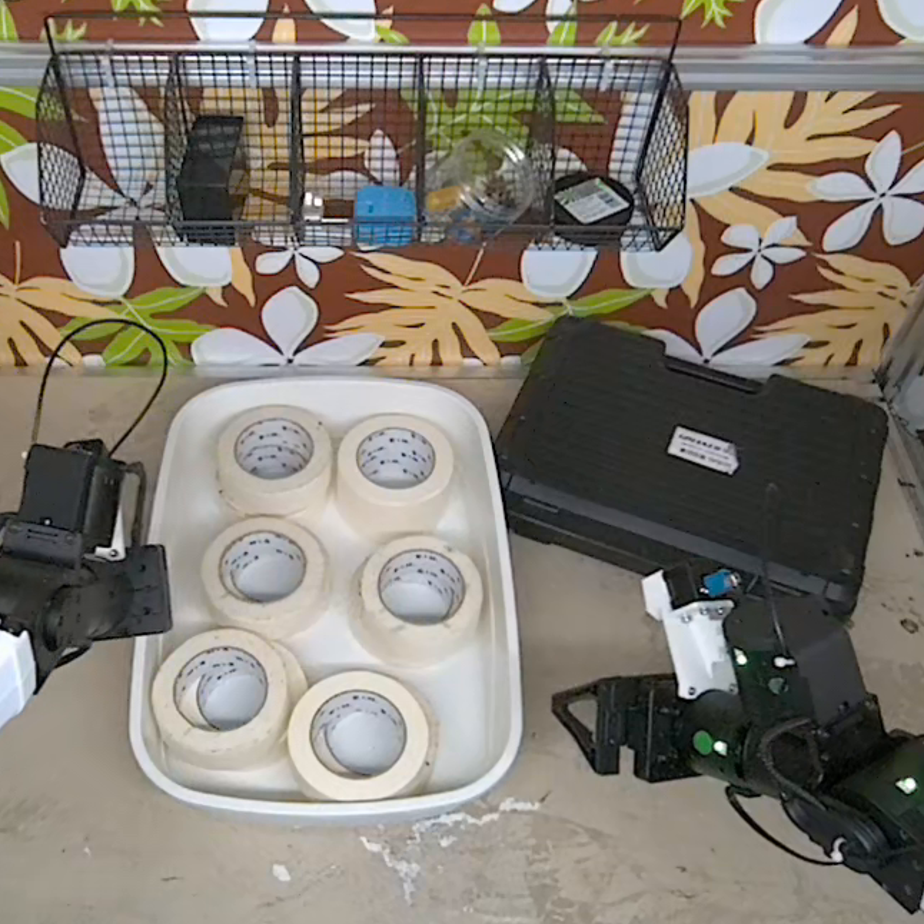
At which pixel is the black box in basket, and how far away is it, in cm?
(210, 152), 101.8 cm
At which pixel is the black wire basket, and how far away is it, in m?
(193, 150), 1.015 m
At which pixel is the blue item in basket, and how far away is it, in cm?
(386, 215), 96.9 cm
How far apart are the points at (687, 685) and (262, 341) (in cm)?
70.3
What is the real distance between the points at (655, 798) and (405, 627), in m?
0.26
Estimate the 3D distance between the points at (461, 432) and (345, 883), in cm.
45.9
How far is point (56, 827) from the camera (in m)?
0.90
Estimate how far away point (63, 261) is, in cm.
116.2
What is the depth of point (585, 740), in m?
0.73
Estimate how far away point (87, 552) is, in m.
0.68
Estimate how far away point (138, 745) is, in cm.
84.5
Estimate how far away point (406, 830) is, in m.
0.89
